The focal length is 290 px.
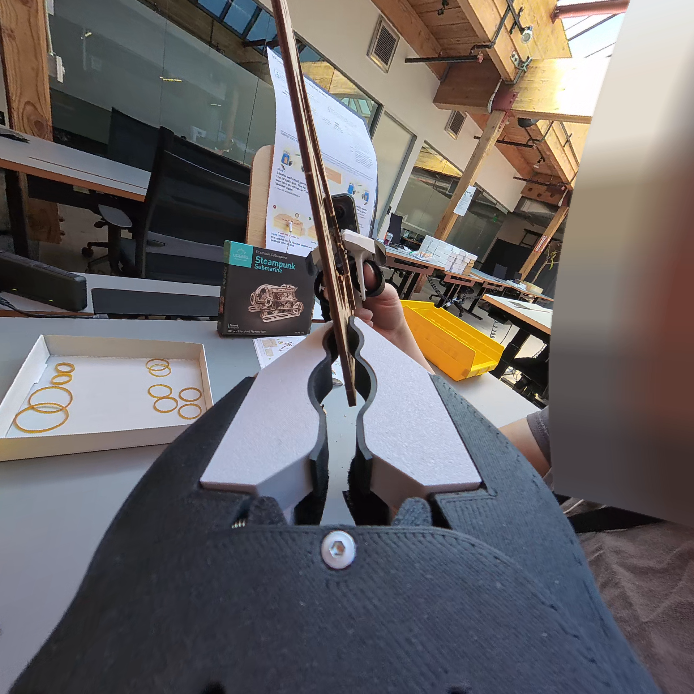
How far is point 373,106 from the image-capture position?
14.492 feet

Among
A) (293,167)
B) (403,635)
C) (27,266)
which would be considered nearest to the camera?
(403,635)

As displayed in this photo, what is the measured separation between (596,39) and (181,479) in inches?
285.37

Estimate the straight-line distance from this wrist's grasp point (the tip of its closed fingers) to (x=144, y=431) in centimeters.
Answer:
28.7

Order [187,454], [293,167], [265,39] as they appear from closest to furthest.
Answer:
[187,454], [293,167], [265,39]

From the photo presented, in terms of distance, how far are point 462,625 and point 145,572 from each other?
0.172 ft

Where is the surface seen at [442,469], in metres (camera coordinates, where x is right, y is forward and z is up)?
(0.022, 0.067, -0.028)

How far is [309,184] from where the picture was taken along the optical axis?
104mm

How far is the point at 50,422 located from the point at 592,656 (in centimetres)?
44.4

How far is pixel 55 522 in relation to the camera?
24.4 cm

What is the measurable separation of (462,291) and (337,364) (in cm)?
463.3

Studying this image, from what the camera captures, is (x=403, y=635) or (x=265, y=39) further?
(x=265, y=39)

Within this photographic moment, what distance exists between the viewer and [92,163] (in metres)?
1.546

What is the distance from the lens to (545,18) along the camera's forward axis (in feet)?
12.313

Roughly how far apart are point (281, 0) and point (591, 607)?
17.7 centimetres

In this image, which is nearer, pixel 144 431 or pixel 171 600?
pixel 171 600

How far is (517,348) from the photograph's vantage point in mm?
1888

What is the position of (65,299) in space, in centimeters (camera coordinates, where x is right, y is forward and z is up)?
(-44.2, 45.7, 7.5)

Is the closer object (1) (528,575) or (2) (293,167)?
(1) (528,575)

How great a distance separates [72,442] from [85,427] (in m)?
0.043

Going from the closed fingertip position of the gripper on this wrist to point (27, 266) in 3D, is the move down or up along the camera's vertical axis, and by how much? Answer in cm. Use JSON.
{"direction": "up", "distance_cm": 10.6}

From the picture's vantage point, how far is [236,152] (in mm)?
3670

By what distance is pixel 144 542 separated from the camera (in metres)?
0.055

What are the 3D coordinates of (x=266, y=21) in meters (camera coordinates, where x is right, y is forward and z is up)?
(-0.908, 3.289, 3.681)

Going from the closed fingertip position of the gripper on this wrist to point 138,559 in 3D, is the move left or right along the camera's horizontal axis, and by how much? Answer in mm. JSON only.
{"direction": "left", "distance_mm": 37}

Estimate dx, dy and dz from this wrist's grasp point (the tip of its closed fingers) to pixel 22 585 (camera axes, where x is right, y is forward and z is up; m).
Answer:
(-0.232, 0.056, -0.185)

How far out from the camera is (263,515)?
58 millimetres
